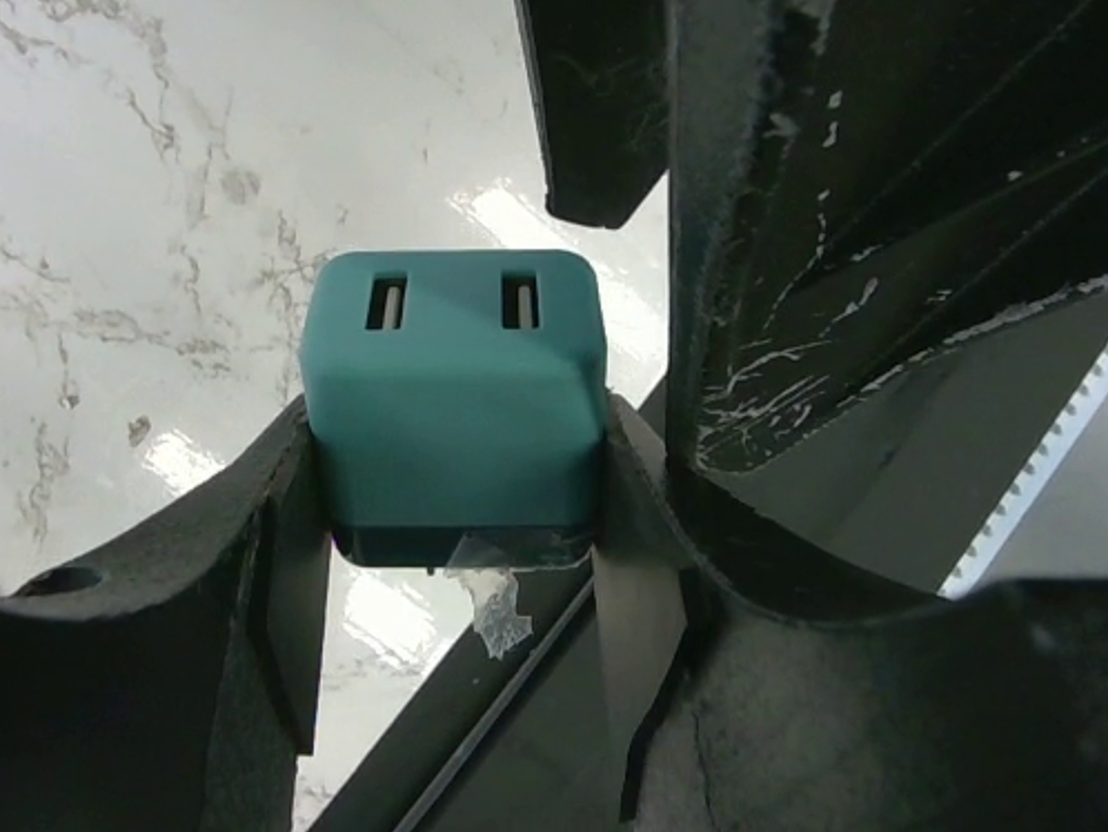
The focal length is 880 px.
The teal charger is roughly 3.9 cm across.
